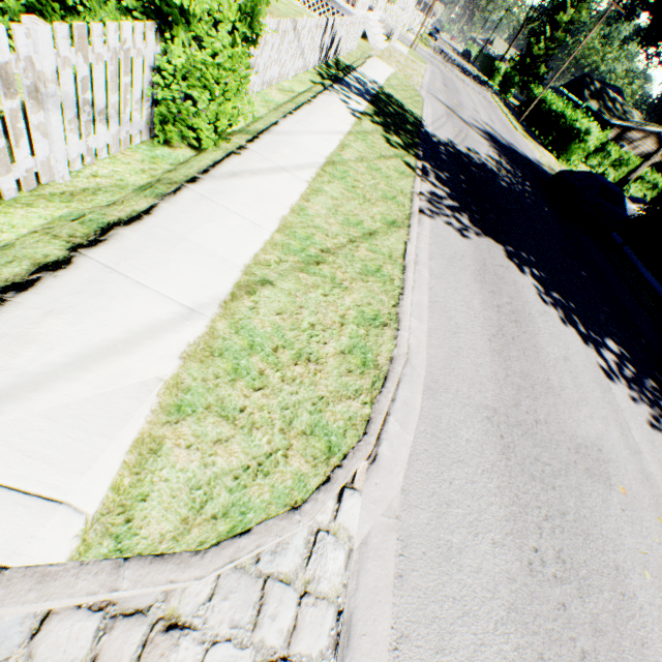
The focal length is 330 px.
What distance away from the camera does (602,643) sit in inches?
114

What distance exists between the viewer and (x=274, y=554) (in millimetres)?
2209

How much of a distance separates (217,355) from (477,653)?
9.78ft

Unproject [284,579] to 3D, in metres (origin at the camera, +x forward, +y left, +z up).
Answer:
(2.15, 0.30, -1.62)

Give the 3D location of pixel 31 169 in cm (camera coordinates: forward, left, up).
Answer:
(294, 266, 144)

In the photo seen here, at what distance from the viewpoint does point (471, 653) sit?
7.85 ft

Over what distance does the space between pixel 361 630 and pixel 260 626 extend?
2.29 feet

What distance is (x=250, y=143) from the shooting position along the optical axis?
540cm

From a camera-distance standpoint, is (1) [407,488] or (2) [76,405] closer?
(2) [76,405]

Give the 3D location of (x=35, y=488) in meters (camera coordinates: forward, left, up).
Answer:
(1.84, 1.64, -0.88)

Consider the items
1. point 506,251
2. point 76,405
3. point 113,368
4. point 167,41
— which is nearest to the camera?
point 76,405

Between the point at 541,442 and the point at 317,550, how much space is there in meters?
3.37

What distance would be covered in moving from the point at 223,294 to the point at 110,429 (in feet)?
5.05

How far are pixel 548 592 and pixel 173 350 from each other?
3.92m

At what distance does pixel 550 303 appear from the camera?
24.0 feet

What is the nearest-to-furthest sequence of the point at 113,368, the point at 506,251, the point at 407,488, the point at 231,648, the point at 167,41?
the point at 231,648, the point at 113,368, the point at 407,488, the point at 167,41, the point at 506,251

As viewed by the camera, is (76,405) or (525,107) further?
(525,107)

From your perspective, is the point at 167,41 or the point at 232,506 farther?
the point at 167,41

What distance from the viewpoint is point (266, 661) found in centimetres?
188

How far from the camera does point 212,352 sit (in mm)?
2828

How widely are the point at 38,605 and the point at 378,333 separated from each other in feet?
10.9

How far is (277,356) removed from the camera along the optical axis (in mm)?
3102

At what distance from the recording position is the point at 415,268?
18.3 ft
